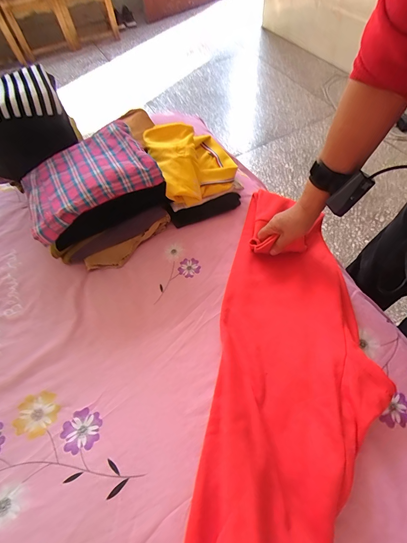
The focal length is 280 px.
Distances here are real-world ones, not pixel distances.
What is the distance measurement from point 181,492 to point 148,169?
526 millimetres

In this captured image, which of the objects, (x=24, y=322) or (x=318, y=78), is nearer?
(x=24, y=322)

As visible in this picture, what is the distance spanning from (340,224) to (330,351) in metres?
0.959

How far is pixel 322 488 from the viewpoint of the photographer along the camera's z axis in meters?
0.369

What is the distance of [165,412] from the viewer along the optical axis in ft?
1.505

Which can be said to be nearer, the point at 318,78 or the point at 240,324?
the point at 240,324

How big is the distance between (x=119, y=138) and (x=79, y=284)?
0.306 metres

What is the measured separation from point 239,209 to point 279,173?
0.907 m

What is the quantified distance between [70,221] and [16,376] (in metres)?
0.287

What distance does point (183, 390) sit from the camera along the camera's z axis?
0.476m

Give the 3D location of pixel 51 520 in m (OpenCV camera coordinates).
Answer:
(-0.207, 0.339, 0.386)

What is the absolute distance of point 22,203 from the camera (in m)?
0.690

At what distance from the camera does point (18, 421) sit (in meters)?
0.457

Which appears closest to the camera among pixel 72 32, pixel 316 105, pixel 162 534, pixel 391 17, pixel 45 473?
pixel 391 17

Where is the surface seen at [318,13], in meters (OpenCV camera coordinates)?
(0.717, -1.610, 1.744)

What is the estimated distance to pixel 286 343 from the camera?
489 millimetres

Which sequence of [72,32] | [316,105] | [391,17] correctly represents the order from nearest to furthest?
[391,17] → [316,105] → [72,32]

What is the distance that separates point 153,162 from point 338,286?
0.424 metres

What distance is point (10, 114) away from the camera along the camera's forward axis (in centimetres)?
53.2

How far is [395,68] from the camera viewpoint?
0.307 metres

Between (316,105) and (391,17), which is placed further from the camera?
(316,105)

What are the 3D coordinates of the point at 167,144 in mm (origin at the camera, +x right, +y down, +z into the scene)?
(-78, -278, 618)

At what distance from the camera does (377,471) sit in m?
0.406
